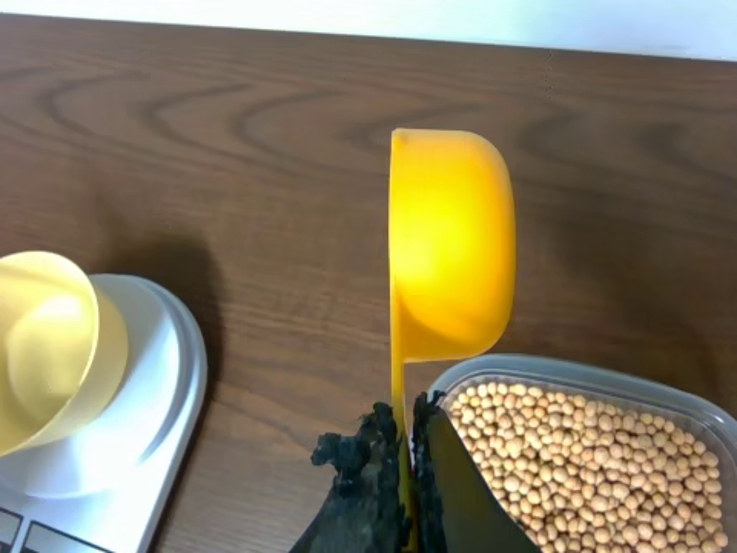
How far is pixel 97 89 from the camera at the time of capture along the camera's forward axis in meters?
0.472

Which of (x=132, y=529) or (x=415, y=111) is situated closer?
(x=132, y=529)

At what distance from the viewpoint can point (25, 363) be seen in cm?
33.2

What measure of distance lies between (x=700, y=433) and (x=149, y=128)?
45.9cm

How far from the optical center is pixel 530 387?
256 millimetres

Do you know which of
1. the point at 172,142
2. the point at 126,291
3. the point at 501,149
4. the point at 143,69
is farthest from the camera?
the point at 143,69

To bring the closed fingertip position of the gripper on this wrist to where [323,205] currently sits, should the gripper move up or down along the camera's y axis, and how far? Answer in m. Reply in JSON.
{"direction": "up", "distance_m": 0.089}

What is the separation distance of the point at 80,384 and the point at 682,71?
1.538 feet

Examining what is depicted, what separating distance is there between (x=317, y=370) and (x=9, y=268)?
0.652ft

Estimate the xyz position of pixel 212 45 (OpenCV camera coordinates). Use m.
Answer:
(-0.144, -0.215, 0.468)

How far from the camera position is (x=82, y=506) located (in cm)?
30.9

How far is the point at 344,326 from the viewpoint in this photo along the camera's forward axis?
0.346 m

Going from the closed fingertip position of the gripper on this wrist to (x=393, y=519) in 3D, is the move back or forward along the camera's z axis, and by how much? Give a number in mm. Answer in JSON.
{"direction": "back", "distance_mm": 30}

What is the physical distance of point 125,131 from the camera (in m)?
0.447

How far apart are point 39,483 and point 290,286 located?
194mm

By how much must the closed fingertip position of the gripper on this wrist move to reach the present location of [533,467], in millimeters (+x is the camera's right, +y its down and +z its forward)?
(78, 61, 149)

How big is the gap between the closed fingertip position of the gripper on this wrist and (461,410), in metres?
0.179

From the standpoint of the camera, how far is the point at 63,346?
331 millimetres

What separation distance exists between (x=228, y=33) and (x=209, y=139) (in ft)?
0.393

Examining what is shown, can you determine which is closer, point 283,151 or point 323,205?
point 323,205

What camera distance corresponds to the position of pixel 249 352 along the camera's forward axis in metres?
0.350

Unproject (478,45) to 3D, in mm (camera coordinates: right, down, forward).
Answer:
(94, -196, 416)

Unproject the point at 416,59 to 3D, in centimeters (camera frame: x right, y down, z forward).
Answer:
(4.2, -18.5, 42.1)

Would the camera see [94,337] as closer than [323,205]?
Yes

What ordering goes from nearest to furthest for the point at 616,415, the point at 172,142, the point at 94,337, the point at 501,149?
the point at 616,415, the point at 94,337, the point at 501,149, the point at 172,142

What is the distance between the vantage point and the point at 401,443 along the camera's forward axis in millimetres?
87

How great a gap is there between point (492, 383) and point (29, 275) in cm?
28.8
